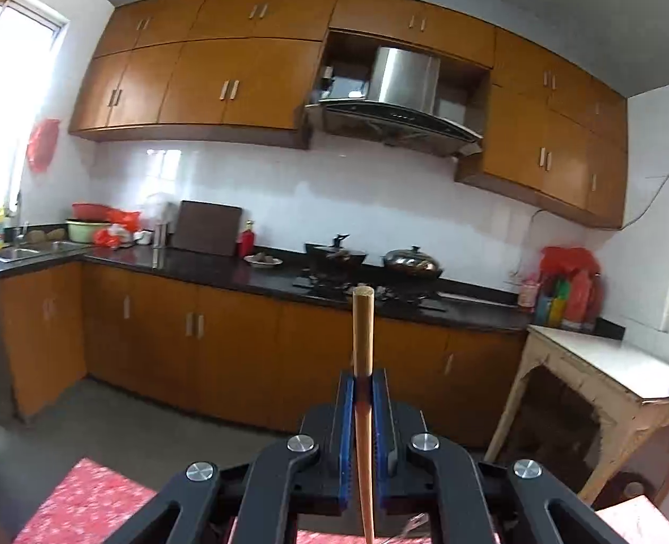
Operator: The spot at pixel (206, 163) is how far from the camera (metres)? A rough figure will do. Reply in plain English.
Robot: The estimated depth of the spot at pixel (206, 163) from the camera is 1.84 metres.
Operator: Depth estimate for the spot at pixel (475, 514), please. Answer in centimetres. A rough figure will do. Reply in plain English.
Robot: Measured from the camera, the spot at pixel (475, 514) is 4 centimetres away.
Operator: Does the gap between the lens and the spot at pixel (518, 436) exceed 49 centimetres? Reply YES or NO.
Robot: YES
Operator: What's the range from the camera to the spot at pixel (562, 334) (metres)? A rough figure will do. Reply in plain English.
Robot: The distance between the lens and the spot at pixel (562, 334) is 1.22 metres.
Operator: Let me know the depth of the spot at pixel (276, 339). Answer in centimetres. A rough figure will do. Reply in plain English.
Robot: Measured from the camera, the spot at pixel (276, 339) is 137 centimetres away.
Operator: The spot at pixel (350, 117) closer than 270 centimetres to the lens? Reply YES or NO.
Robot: YES
